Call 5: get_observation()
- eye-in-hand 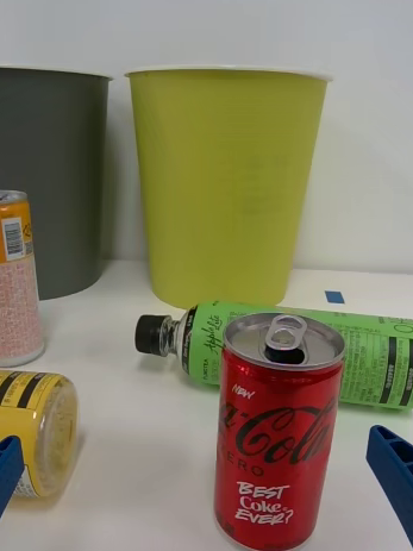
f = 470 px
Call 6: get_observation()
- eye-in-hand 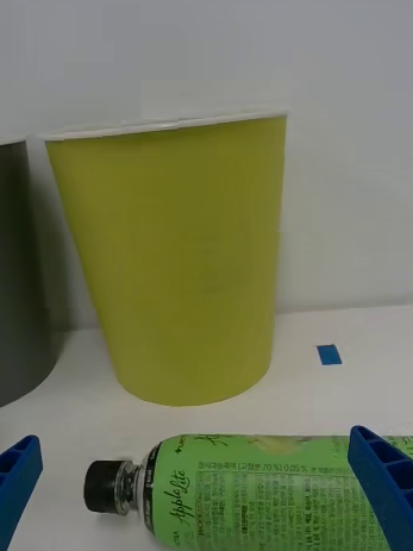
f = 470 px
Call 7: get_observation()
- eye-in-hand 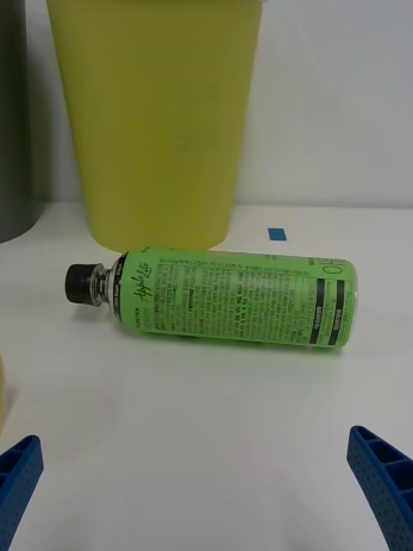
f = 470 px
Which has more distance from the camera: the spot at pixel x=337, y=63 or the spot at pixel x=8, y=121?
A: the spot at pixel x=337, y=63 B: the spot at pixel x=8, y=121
A
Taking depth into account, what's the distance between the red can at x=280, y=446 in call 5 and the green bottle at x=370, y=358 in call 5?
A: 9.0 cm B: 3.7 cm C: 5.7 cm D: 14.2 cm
D
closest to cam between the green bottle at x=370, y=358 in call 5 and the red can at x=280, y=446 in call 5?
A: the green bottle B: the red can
B
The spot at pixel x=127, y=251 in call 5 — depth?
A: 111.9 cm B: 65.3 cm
B
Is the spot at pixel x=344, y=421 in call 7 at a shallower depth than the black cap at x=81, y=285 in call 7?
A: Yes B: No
A
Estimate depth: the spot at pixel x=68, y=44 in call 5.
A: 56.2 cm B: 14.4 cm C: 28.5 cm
A
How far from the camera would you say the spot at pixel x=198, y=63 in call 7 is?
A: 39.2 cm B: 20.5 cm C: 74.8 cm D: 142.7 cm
A
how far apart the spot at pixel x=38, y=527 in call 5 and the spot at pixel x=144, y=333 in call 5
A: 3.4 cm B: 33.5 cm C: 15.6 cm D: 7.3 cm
C
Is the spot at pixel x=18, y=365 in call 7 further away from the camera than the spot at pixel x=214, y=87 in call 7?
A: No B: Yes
A
